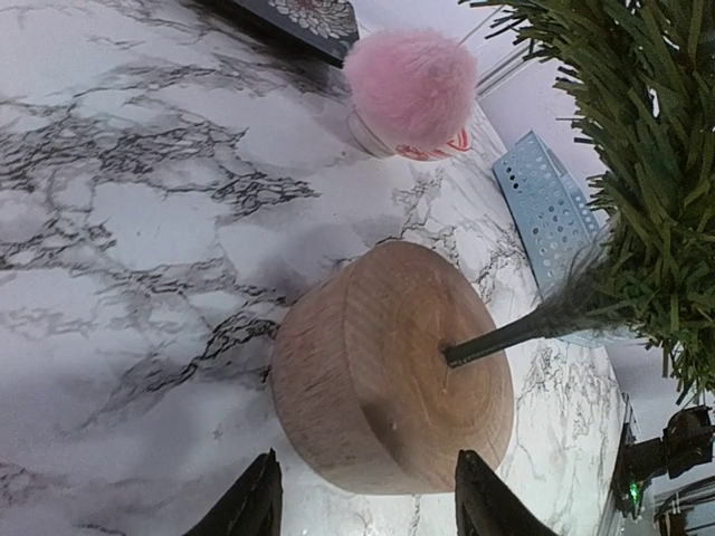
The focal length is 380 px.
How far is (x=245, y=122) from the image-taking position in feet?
0.659

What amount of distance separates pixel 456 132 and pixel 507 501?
0.222 meters

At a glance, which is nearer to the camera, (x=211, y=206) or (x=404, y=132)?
(x=211, y=206)

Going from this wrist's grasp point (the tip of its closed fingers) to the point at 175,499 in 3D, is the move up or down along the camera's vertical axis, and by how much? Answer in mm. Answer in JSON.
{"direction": "down", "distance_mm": 21}

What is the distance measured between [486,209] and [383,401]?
342 millimetres

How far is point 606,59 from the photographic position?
67mm

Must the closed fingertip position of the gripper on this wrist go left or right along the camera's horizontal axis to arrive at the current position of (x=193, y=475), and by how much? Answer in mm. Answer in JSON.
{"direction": "left", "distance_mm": 59}

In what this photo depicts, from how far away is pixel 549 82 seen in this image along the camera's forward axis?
2.178 feet

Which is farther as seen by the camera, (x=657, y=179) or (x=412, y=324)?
(x=412, y=324)

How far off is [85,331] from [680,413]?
66.3 cm

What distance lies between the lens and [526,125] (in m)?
0.711

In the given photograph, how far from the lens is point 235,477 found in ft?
0.382

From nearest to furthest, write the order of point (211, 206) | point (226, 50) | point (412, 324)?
point (412, 324), point (211, 206), point (226, 50)

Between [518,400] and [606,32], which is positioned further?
[518,400]

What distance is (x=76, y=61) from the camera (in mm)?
133

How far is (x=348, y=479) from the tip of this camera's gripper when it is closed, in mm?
47

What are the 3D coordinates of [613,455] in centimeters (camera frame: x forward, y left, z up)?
(40.8, -35.0, -25.2)

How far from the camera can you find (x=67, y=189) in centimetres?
11.4

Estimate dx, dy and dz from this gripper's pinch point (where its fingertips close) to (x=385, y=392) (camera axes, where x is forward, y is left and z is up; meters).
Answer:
(0.025, -0.006, 0.015)

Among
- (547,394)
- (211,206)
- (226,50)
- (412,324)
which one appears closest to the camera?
(412,324)

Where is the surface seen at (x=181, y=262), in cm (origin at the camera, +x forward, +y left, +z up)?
(14.0, 7.4, 0.5)

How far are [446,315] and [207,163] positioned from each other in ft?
0.441

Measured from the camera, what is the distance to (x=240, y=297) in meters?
0.153

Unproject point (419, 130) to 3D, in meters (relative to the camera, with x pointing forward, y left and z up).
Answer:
(0.227, -0.035, 0.093)

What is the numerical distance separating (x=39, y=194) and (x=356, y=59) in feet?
0.655

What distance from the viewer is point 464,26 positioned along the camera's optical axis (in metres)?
0.560

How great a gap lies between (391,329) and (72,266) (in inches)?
4.68
